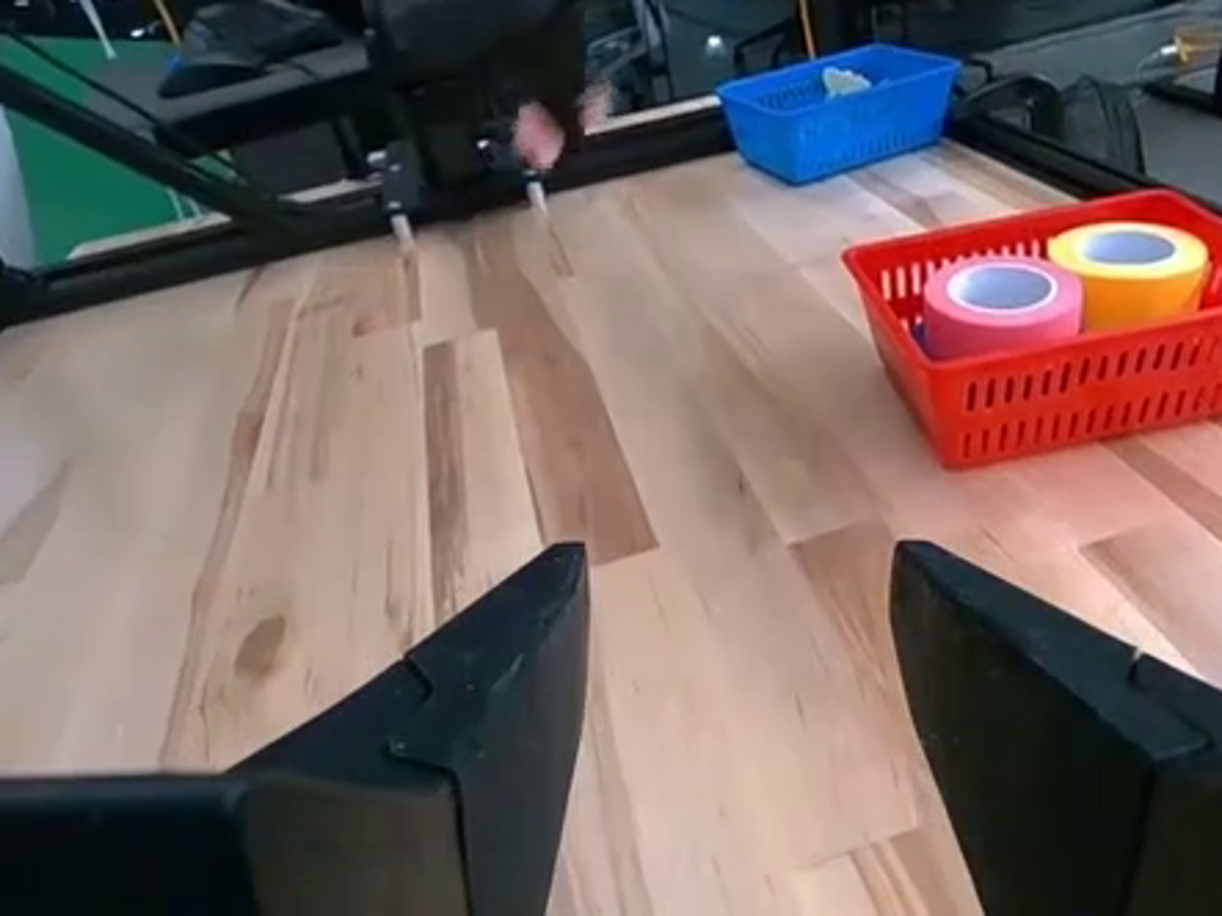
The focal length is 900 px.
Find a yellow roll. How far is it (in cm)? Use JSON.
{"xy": [1137, 260], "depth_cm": 36.7}
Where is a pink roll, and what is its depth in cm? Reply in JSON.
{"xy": [1002, 302], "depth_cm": 35.9}
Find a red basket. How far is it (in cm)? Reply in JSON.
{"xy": [1176, 371], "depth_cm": 33.4}
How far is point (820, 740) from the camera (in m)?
0.260
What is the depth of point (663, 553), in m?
0.340
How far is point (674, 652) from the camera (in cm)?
29.8
